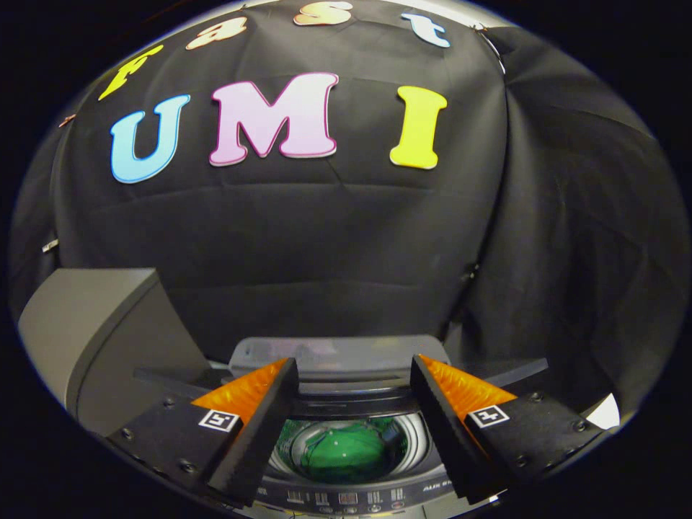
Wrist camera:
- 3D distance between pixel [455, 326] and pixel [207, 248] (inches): 39.8
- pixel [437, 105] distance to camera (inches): 21.3
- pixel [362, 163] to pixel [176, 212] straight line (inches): 23.2
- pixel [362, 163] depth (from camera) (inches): 24.2
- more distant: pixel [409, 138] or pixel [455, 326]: pixel [455, 326]
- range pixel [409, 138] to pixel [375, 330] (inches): 31.7
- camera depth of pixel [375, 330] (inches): 35.7
